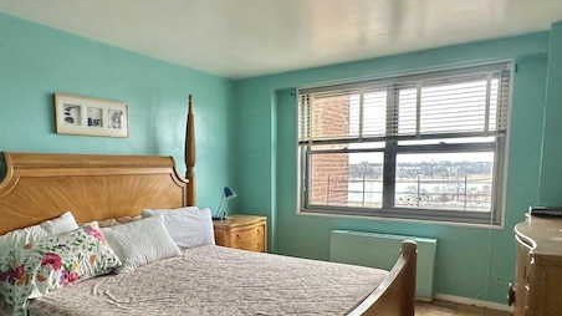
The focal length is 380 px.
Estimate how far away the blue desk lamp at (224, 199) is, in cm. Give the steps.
Opposite edges: (230, 186), (216, 220)
True size ≈ 40.0 cm
Size in pixels = sqrt((230 - 216)^2 + (220 - 186)^2) = 37 px
Distance = focal length * true size / size in pixels = 380 * 40.0 / 37 = 410.8 cm
